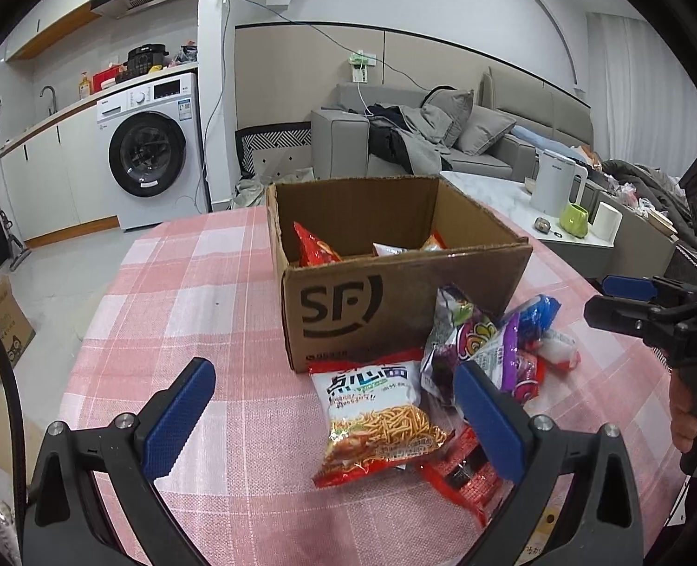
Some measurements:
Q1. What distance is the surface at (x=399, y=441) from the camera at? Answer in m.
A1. 0.171 metres.

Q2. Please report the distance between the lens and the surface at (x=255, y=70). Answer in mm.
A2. 1969 millimetres.

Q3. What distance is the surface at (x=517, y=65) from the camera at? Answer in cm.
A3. 215.7 centimetres.

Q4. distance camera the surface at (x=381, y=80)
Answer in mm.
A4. 2225 millimetres.

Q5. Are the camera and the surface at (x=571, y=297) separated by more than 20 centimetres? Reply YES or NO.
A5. YES.

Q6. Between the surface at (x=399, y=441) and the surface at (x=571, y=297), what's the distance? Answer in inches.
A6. 16.9 inches.

